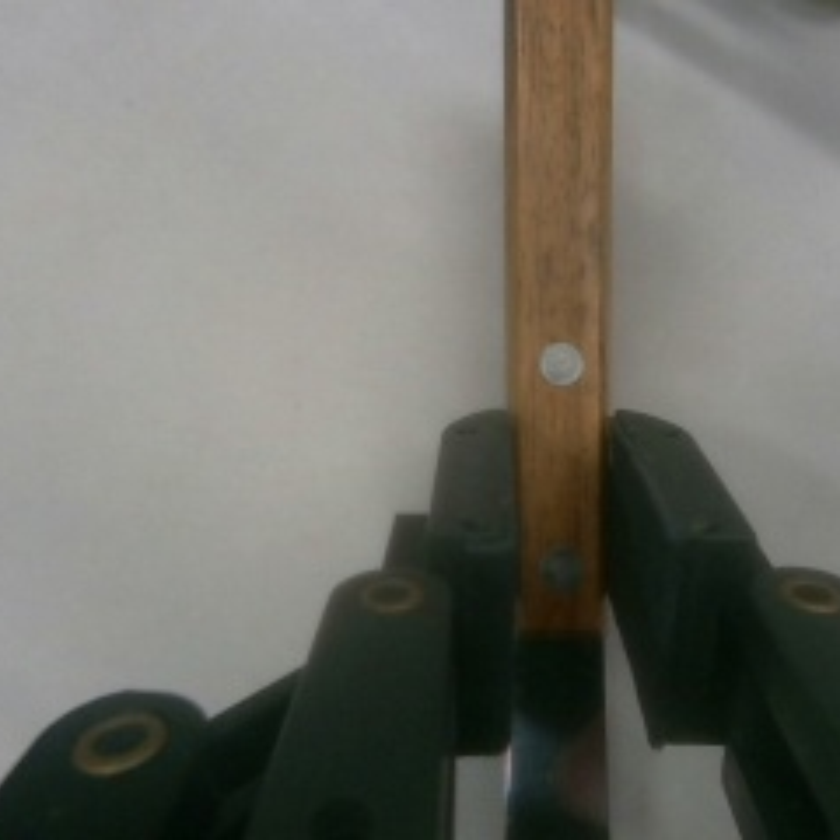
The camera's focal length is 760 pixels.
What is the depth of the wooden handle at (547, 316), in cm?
8.5
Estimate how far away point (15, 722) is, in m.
0.12
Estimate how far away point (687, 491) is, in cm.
7.8
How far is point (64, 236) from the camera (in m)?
0.14
